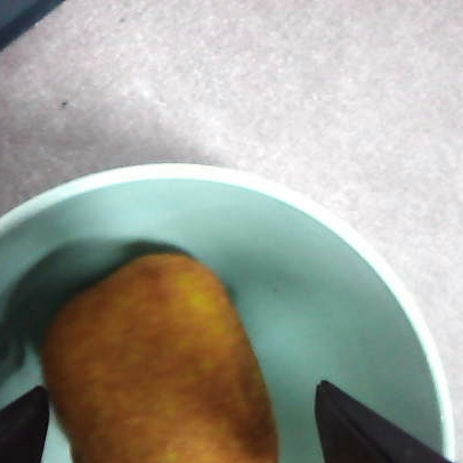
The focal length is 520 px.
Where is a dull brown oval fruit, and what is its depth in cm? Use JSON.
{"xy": [154, 375], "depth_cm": 11.6}
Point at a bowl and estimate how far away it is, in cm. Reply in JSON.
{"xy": [326, 313], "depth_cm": 13.9}
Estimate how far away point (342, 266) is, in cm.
12.4
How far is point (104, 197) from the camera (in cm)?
11.4
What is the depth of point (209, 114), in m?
0.173
